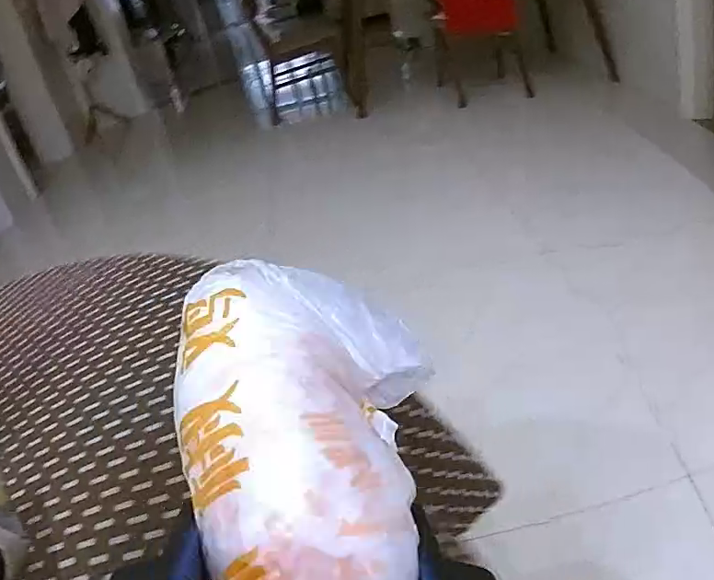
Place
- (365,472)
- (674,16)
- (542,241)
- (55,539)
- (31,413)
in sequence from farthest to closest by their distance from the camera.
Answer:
(674,16)
(542,241)
(31,413)
(55,539)
(365,472)

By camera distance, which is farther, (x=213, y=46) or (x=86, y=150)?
(x=213, y=46)

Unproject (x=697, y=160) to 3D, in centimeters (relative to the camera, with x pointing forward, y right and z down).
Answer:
(186.9, 130.8, -54.3)

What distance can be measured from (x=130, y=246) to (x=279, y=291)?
7.053ft

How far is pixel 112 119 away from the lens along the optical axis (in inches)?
154.59

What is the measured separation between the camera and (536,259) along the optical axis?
59.32 inches

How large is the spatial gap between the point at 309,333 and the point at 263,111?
330.1cm

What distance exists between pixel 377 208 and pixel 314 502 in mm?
1835

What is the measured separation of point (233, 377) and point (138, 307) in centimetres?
23.1

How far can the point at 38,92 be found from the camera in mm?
3352

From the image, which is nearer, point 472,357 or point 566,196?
point 472,357

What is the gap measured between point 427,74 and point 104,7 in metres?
2.348

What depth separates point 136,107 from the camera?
3.961 metres

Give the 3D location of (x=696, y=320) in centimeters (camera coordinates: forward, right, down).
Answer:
(119.8, 82.3, 4.2)

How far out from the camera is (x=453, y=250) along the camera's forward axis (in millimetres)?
1611

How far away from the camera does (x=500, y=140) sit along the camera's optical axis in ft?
7.342

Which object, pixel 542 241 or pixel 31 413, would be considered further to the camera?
pixel 542 241

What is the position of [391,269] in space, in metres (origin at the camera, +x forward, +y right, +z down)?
(1.591, 0.096, -0.059)

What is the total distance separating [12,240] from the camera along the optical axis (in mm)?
2585

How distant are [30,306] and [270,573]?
34.9 cm

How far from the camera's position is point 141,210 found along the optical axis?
2.386 meters

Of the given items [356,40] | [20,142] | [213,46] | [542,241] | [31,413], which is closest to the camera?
[31,413]

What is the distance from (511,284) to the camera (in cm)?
143.4
